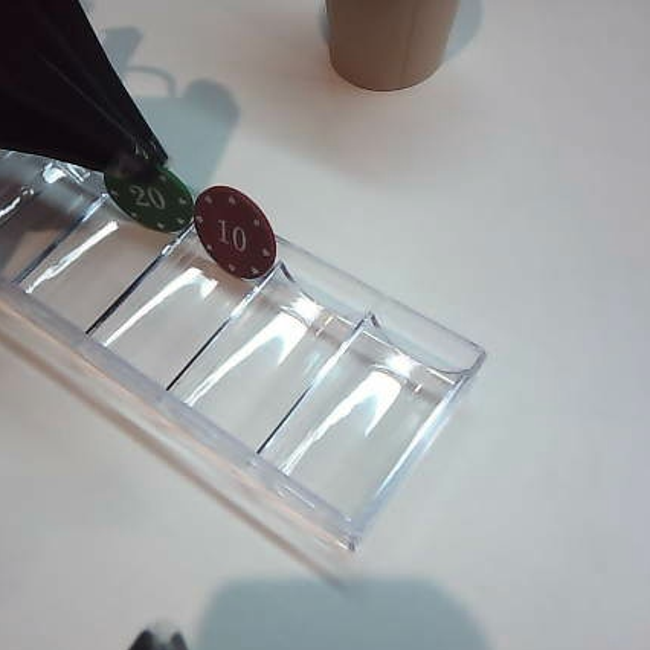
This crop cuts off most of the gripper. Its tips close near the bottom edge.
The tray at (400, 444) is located 159 millimetres from the end effector's fingertips.
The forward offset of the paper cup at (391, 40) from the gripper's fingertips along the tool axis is 256 millimetres.
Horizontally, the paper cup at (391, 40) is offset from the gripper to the right.
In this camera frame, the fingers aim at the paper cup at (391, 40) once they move up.
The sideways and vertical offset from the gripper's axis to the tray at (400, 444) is 66 millimetres to the right and 66 millimetres down.
